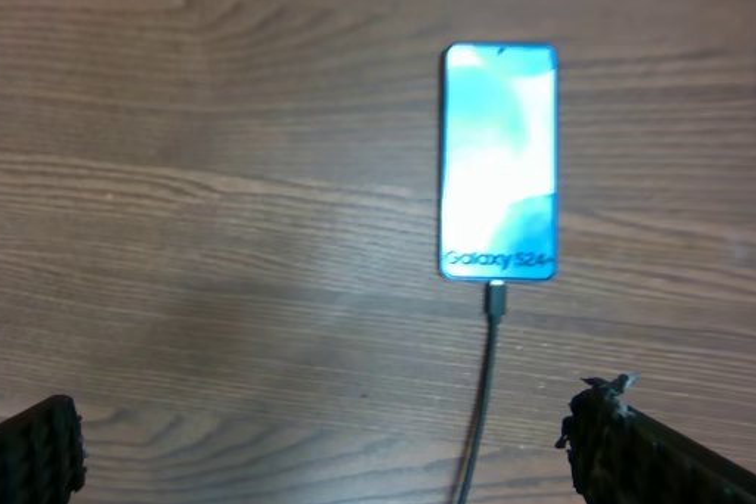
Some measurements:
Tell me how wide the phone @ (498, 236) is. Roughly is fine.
8 cm
